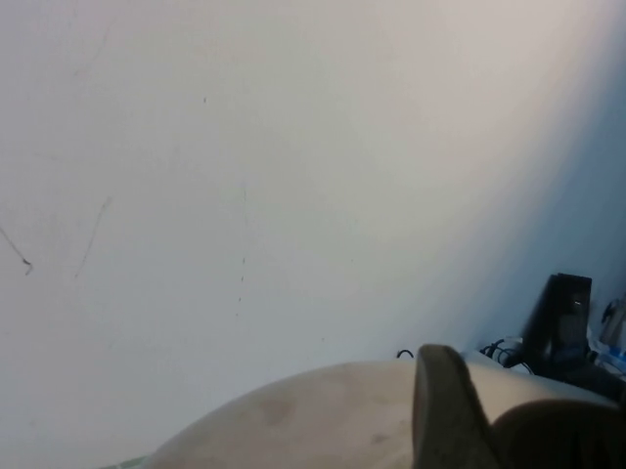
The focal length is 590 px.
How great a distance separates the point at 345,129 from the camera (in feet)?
1.674

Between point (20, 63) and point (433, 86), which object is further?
point (433, 86)

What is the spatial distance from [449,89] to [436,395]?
523mm

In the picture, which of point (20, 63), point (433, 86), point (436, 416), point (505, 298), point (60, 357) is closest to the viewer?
point (436, 416)

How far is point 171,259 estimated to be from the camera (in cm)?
44.7

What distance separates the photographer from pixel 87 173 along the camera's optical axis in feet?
1.223

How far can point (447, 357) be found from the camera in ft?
0.344

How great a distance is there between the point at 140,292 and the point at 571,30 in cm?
55.7

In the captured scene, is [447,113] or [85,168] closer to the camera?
[85,168]

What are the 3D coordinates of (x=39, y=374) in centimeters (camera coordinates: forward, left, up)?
(41.4, 18.7, -9.2)

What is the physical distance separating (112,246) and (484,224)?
0.513 metres

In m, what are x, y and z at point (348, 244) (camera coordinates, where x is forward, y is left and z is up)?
(0.591, -0.039, -0.002)

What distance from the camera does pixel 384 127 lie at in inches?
21.31

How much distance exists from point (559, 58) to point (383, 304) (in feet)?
1.146

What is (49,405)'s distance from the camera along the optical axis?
43.0cm

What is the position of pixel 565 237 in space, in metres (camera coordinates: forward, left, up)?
(0.987, -0.425, 0.008)

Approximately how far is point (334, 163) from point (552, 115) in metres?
0.371

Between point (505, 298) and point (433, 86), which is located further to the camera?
point (505, 298)

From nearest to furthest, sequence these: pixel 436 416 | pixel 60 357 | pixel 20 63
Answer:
1. pixel 436 416
2. pixel 20 63
3. pixel 60 357

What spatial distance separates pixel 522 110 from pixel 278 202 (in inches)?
13.87

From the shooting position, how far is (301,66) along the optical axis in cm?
44.9

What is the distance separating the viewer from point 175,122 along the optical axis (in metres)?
0.399

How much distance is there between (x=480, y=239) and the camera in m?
0.784
